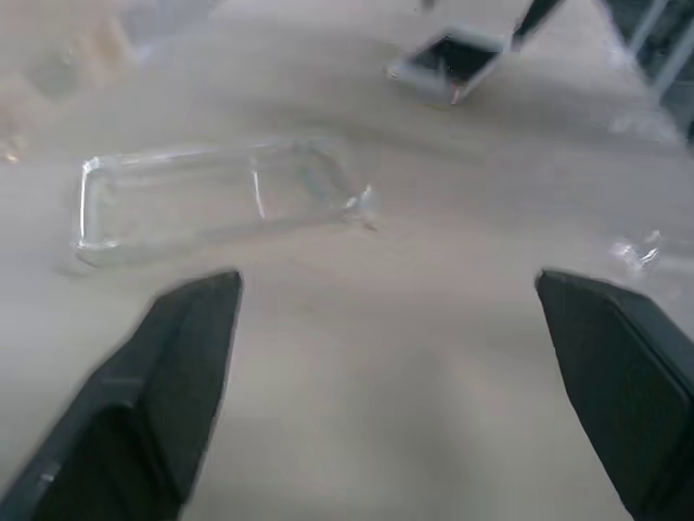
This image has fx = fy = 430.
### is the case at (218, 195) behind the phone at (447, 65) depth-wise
No

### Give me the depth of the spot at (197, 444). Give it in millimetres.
73 millimetres

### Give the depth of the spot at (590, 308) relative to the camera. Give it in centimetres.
7.8 centimetres

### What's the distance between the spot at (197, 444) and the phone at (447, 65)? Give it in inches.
11.0 inches

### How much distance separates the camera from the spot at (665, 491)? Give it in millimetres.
60 millimetres

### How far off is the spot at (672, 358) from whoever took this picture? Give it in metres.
0.060 metres

